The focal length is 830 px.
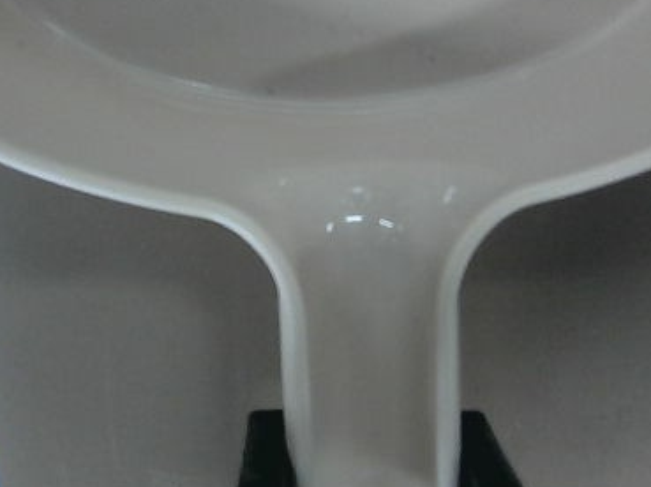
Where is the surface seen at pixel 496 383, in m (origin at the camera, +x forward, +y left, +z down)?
(0.223, -0.046, 0.038)

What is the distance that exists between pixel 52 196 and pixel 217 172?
6.9 cm

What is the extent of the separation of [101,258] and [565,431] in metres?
0.134

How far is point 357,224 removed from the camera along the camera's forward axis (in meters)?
0.152

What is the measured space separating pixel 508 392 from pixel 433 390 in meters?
0.087

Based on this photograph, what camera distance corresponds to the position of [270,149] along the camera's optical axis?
0.560 feet

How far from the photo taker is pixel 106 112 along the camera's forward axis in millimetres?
171

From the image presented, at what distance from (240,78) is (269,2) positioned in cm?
1.8

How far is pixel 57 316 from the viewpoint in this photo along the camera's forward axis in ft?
0.699

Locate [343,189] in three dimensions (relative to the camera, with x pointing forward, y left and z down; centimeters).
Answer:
(15.3, -0.3, -1.0)

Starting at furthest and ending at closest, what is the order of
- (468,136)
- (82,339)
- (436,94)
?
(82,339), (436,94), (468,136)

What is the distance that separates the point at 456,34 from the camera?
0.189 meters

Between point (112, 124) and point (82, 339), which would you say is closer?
point (112, 124)

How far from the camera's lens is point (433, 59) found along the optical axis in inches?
7.48

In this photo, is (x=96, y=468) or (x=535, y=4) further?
(x=96, y=468)

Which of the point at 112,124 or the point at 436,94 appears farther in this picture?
the point at 436,94

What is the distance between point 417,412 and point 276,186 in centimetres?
4.8

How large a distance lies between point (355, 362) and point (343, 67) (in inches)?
2.90

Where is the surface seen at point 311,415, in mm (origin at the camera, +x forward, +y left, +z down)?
(148, 3, 31)

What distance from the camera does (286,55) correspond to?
189mm

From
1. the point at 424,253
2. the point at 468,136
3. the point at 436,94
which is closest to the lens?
the point at 424,253

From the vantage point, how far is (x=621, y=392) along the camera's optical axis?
22.5 centimetres

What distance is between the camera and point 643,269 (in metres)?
0.215
